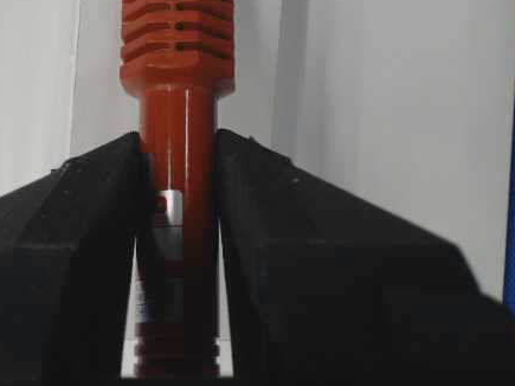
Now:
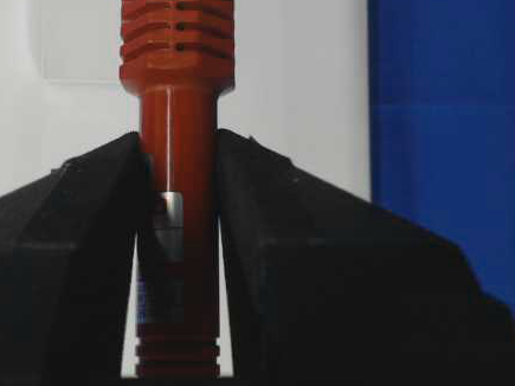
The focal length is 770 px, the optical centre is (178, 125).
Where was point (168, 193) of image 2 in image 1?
moved
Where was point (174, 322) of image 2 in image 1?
moved
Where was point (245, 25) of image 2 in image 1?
hidden
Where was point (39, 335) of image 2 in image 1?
on the gripper
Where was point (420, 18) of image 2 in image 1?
out of view
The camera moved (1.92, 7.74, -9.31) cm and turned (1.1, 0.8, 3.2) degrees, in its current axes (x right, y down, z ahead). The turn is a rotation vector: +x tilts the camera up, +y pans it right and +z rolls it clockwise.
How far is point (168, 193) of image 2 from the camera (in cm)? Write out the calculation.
In image 1: it moved, so can't triangulate
Depth: about 14.8 cm
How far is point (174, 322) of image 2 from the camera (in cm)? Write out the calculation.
In image 1: it moved, so can't triangulate
Depth: about 14.2 cm
